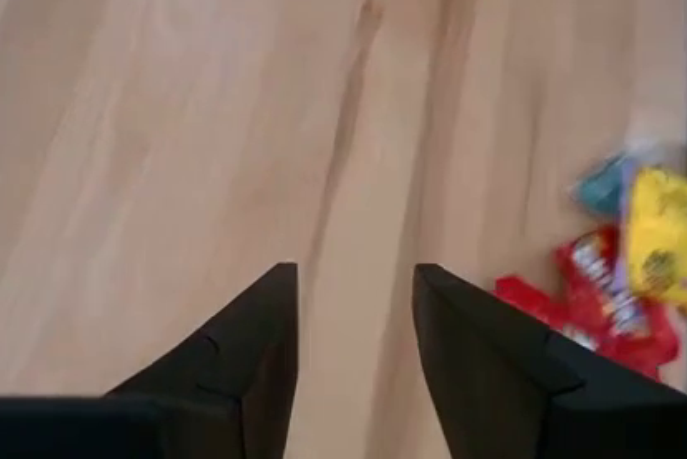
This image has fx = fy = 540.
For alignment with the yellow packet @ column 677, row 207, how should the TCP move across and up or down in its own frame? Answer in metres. 0.198 to the right / 0.056 down
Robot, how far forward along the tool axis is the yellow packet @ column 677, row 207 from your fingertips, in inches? 7.5
